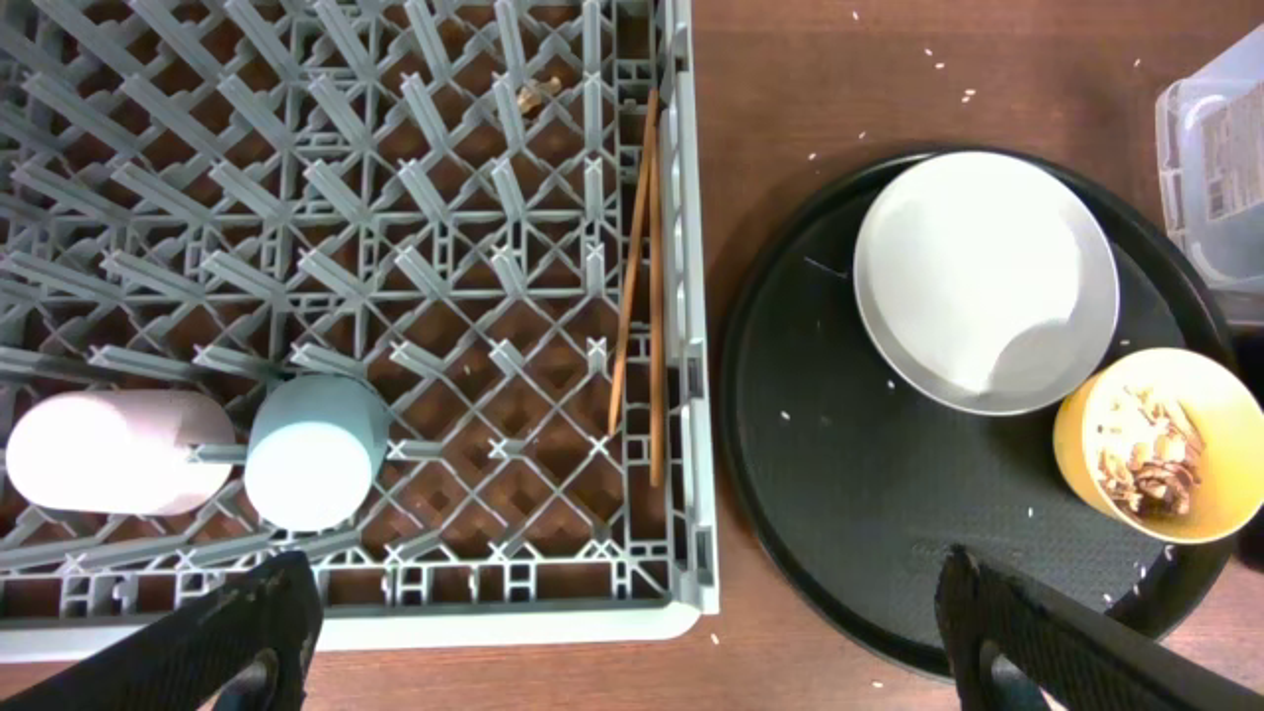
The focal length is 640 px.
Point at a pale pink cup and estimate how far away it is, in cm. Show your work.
Location: (109, 453)
Edges: (120, 392), (120, 514)
Size in pixels = 514 - 392 = 122 px
Physical size ≈ 6.4 cm
Depth = focal length × physical size / size in pixels = 640 × 6.4 / 122 = 33.6 cm
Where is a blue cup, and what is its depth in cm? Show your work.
Location: (316, 453)
Edges: (249, 440), (380, 466)
Size in pixels = √((380 - 249)² + (466 - 440)²) = 134 px
Physical size ≈ 6.2 cm
Depth = focal length × physical size / size in pixels = 640 × 6.2 / 134 = 29.6 cm
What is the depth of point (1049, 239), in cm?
46.3
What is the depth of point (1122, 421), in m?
0.432
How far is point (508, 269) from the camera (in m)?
0.413
